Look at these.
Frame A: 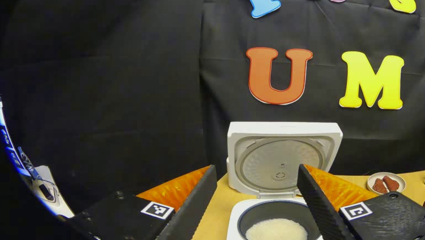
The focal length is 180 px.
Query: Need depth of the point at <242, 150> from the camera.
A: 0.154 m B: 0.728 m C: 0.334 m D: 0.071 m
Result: C
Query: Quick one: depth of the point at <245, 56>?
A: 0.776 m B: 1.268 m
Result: A
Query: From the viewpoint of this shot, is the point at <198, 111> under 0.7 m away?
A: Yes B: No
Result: B
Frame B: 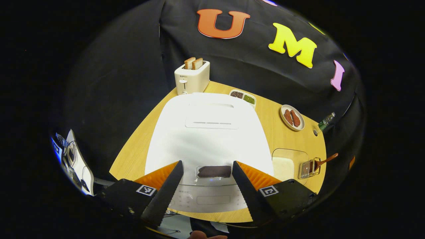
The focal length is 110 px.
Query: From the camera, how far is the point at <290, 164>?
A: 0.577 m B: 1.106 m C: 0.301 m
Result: C
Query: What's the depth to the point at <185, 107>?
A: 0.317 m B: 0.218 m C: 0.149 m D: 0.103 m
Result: B
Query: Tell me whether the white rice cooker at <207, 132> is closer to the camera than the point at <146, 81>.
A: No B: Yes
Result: B
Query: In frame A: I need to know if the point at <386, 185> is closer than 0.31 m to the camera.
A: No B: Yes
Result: A
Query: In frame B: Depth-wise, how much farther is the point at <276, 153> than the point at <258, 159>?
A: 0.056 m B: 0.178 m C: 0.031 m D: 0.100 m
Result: B
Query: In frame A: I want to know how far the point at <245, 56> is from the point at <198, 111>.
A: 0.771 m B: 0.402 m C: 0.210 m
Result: B
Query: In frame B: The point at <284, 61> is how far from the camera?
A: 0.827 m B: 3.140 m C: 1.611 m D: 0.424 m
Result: D
